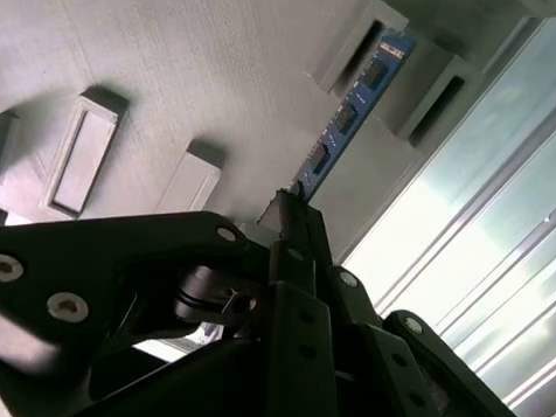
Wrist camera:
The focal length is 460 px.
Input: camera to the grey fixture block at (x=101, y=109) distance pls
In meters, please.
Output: Roughly 0.184m from the viewpoint.
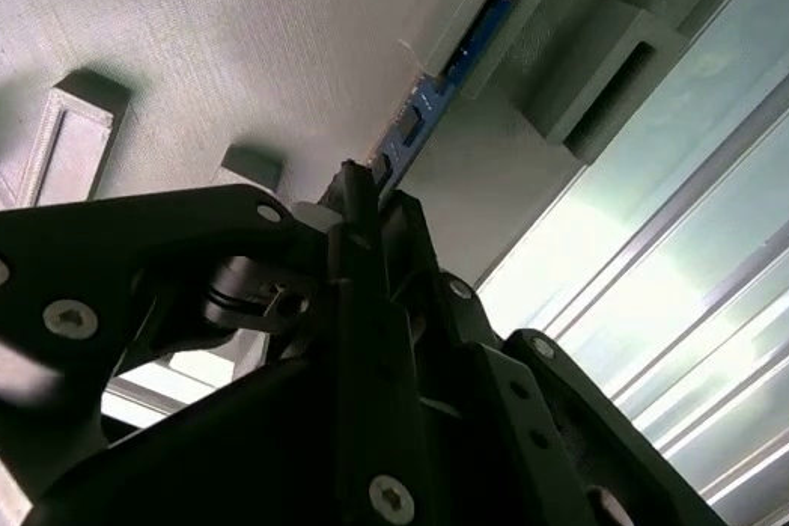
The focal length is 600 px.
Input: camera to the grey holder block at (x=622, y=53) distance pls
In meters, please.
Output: Roughly 0.135m from the viewpoint.
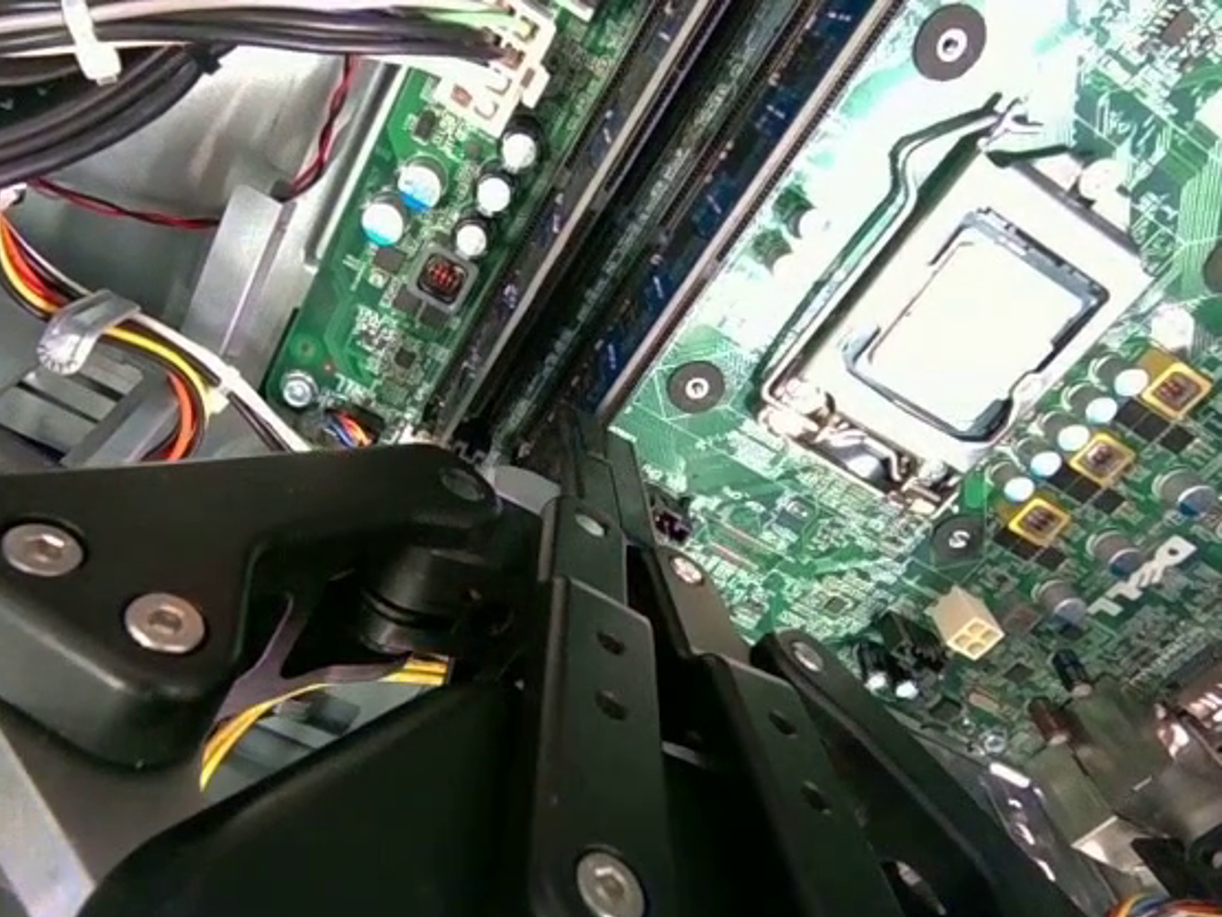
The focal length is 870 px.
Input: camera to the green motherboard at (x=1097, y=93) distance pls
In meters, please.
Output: Roughly 0.152m from the viewpoint.
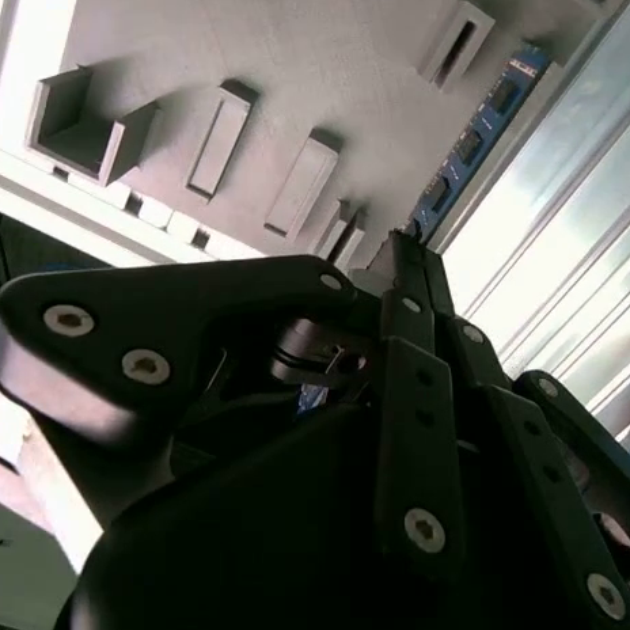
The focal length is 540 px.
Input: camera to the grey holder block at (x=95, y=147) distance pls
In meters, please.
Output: Roughly 0.257m from the viewpoint.
